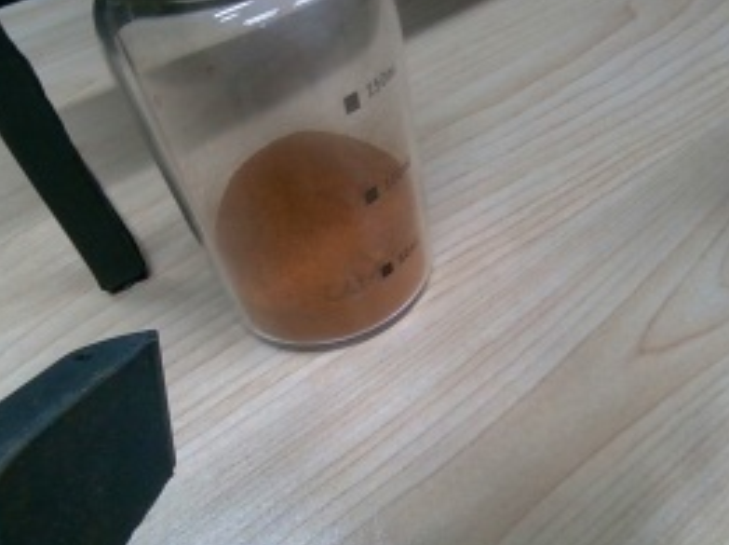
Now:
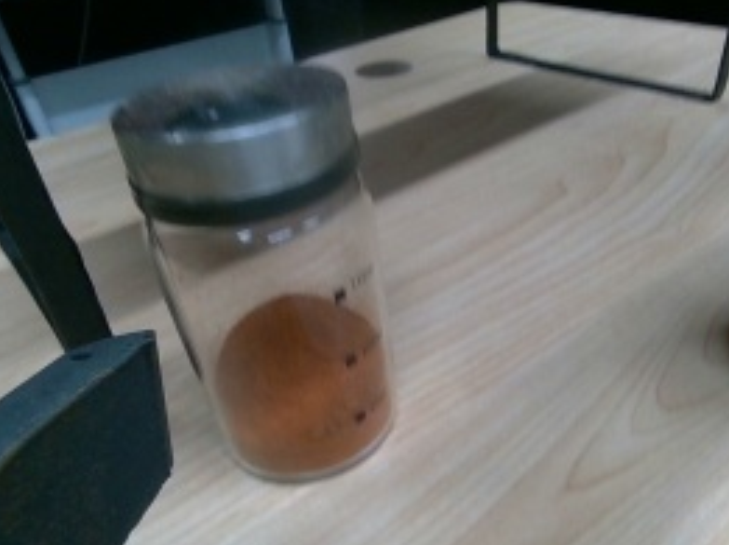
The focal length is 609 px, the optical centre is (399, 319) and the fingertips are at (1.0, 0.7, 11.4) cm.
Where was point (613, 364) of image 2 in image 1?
[696, 209]
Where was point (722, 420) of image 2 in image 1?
out of view
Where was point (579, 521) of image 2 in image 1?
[655, 389]
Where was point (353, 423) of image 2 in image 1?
[378, 277]
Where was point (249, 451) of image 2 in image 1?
[261, 316]
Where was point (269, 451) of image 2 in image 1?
[282, 315]
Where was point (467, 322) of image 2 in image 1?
[514, 169]
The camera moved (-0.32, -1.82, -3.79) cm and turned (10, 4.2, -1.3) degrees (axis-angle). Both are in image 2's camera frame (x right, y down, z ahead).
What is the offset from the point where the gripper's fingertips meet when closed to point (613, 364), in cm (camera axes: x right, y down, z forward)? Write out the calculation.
Match in image 1: (696, 209)
Lens distortion: small
Corrected for the turn = (696, 209) rotated by (-10, -4.2, 1.3) degrees = (640, 324)
Parallax in y = 324 - 364 = -40 px
Pixels from centre = 324 - 319 = 5 px
Depth = (focal length * move down - pixels from centre * move ahead) / parallax = (609 * (-1.82) - 5 * (-3.79)) / (-40) = (-1108.38 - (-18.95)) / (-40) = -1089.43 / (-40) = 27.2 cm
Right of the camera = (x - centre x) * depth / focal length = (613 - 399) * 27.2 / 609 = 9.6 cm
Down from the camera = (y - centre y) * depth / focal length = (364 - 319) * 27.2 / 609 = 2.0 cm
From the fingertips = (right, down, depth) - fingertips = (9.6, 2.0, 27.2) - (1.0, 0.7, 11.4) = (8.6, 1.3, 15.8) cm
If I closed now, would that point be between the fingertips? no
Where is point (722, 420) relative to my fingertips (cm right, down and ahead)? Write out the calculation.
Match in image 1: out of view, so can't triangulate
Depth by eye ~ 23.7 cm
Right of the camera = (x - centre x) * depth / focal length = (722 - 399) * 23.7 / 609 = 12.6 cm
Down from the camera = (y - centre y) * depth / focal length = (420 - 319) * 23.7 / 609 = 3.9 cm
From the fingertips = (right, down, depth) - fingertips = (12.6, 3.9, 23.7) - (1.0, 0.7, 11.4) = (11.6, 3.2, 12.3) cm
If I closed now, would that point be between the fingertips? no
